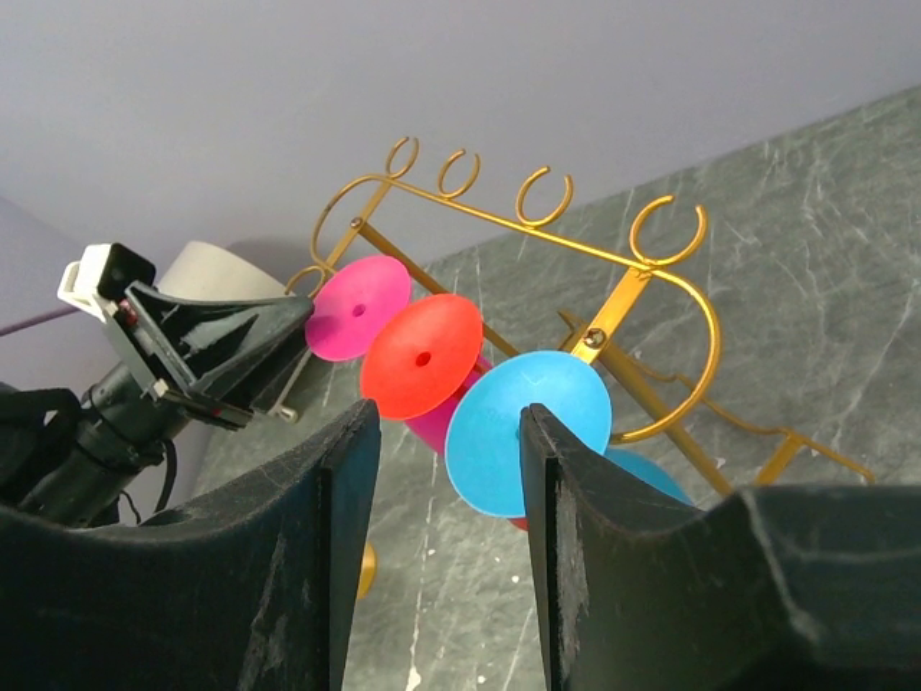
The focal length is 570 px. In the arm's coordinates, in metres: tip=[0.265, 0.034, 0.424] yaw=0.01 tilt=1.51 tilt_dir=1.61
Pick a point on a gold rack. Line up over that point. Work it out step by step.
Gold rack: pixel (590, 341)
Going straight down, the gripper lands at: (754, 628)
Gap right in the picture: about 0.011 m (as if seen from straight overhead; perspective puts the point's pixel left of the landing spot)
Gap up in the picture: about 0.068 m
Picture right, in the arm's axes = (cos(yaw), sin(yaw)) = (cos(0.01), sin(0.01)) = (1.000, 0.010)
Picture up, in the arm's axes = (-sin(yaw), cos(yaw)) = (-0.010, 1.000)
Move = gap right * picture right + gap up * picture up = 0.011 * (1.000, 0.010) + 0.068 * (-0.010, 1.000) = (0.010, 0.068) m
New position = tip + move = (0.265, 0.034) + (0.010, 0.068) = (0.275, 0.102) m
Length of the move = sqrt(0.010^2 + 0.068^2) = 0.069 m
Lined up before the move (within 0.02 m)? 0.069 >= 0.02, so no
